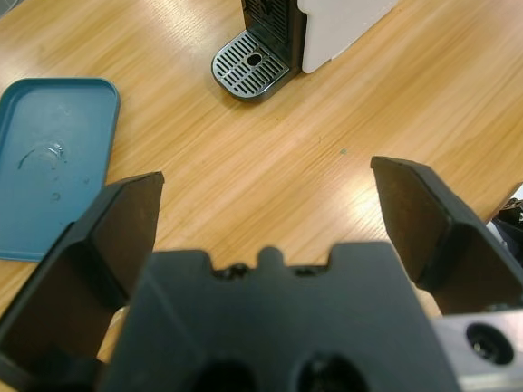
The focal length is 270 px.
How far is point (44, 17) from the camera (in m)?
0.398
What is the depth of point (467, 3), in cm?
37.3
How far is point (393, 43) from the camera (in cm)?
36.2
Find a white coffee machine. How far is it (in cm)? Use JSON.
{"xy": [307, 6], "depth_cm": 24.6}
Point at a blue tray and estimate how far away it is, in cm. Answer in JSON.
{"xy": [47, 149], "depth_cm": 34.8}
